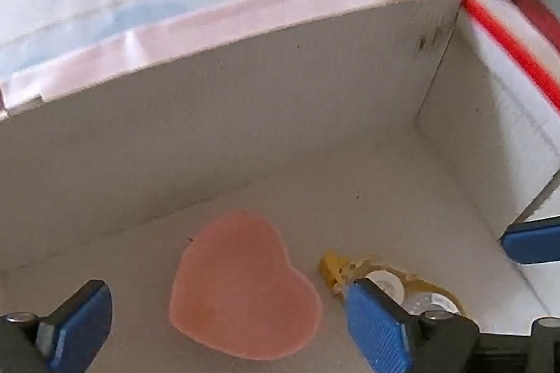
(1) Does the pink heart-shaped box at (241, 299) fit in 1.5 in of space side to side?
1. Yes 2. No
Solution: 2. No
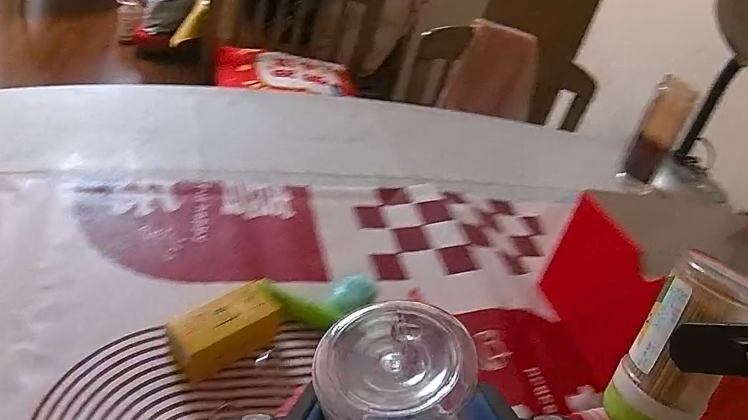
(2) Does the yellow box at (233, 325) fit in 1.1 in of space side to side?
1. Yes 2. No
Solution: 2. No
